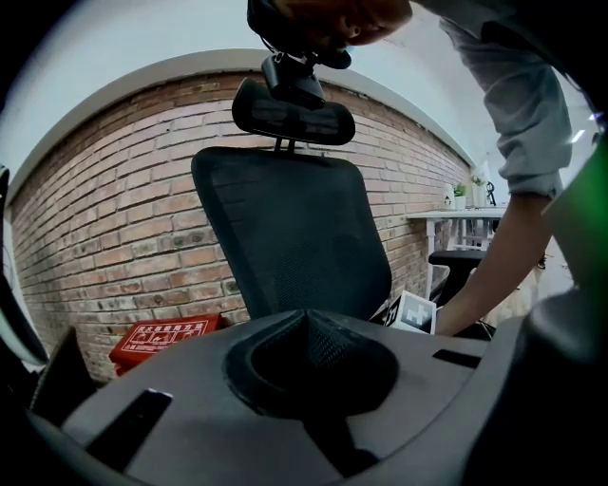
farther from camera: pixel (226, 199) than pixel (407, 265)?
No.
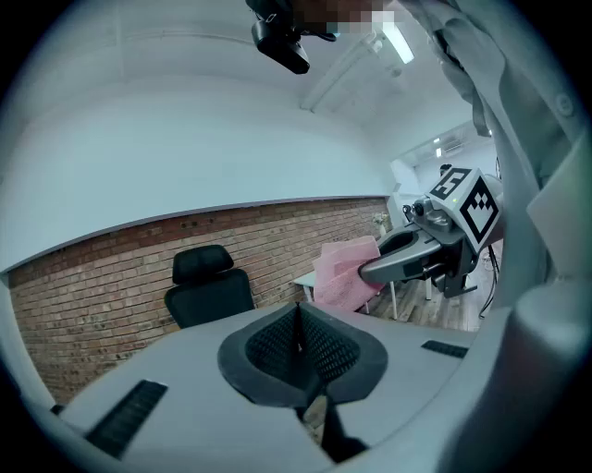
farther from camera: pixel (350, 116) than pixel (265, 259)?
Yes.
